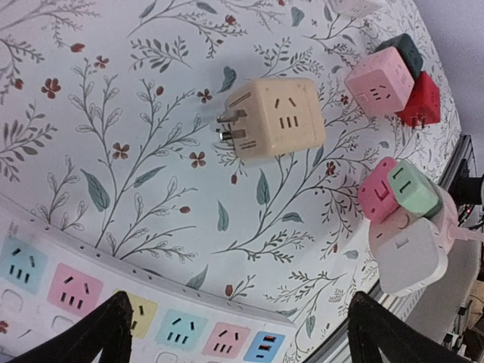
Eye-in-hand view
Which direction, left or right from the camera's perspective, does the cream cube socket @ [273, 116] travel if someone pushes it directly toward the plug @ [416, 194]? right
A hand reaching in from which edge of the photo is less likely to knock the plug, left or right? left
